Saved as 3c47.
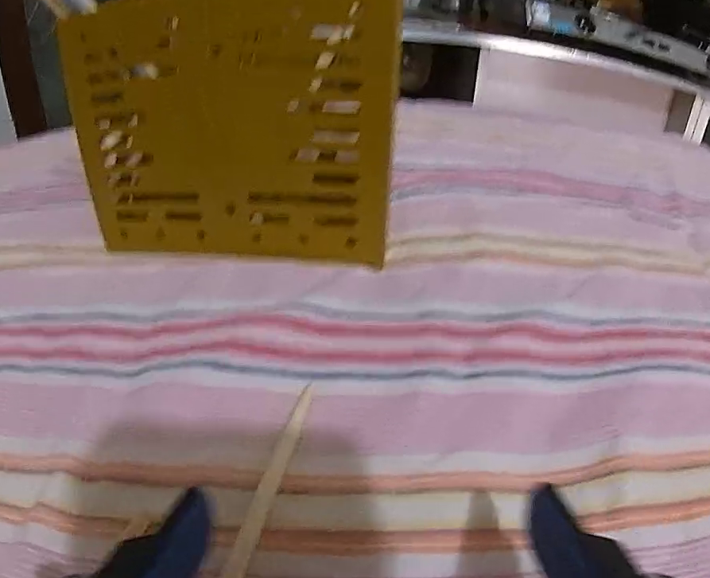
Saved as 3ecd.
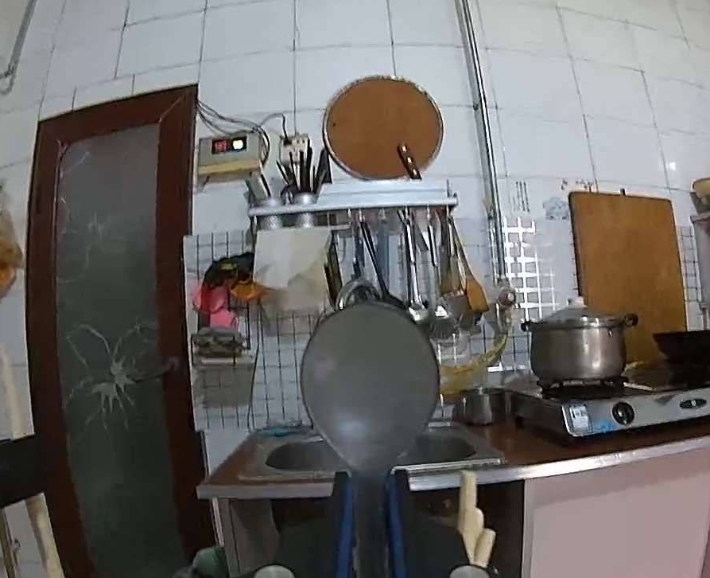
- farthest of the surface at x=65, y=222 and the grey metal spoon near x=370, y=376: The surface at x=65, y=222.
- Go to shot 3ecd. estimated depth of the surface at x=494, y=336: 55.6 inches.
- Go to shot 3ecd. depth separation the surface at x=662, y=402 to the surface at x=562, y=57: 25.3 inches.
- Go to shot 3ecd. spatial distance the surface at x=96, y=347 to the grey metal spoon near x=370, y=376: 62.5 inches.
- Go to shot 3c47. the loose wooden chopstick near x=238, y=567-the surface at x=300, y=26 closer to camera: The loose wooden chopstick near x=238, y=567.
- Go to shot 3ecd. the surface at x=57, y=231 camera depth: 58.8 inches.
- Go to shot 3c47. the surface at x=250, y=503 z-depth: 5.3 inches.
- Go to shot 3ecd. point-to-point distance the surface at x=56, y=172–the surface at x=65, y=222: 8.0 inches.
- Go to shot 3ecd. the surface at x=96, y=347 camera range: 57.2 inches.
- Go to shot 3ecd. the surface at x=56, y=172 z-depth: 59.2 inches.
